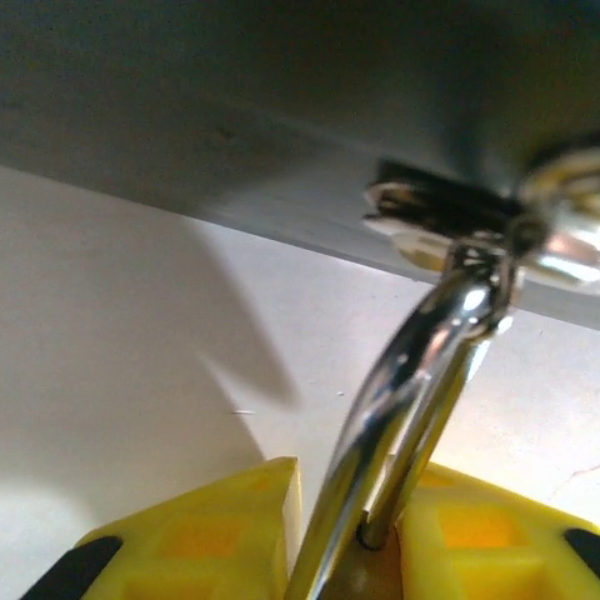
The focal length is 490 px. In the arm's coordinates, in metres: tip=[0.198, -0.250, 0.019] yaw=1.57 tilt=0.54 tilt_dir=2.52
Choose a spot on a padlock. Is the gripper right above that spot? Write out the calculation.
Padlock: at (371, 565)
Where the gripper would land: (341, 482)
Offset right in the image ≈ -0.002 m
Offset up in the image ≈ -0.006 m
Image right, in the arm's axes = (cos(yaw), sin(yaw)) = (cos(1.57), sin(1.57)) = (0.001, 1.000)
Image up, in the arm's axes = (-sin(yaw), cos(yaw)) = (-1.000, 0.001)
Move = offset right × image right + offset up × image up = -0.002 × (0.001, 1.000) + (-0.006) × (-1.000, 0.001) = (0.006, -0.002) m
Target = tip + move = (0.198, -0.250) + (0.006, -0.002) = (0.204, -0.252) m
Length of the move = √(0.006² + (-0.002)²) = 0.006 m
Lined up (within 0.02 m)? 0.006 < 0.02, so yes
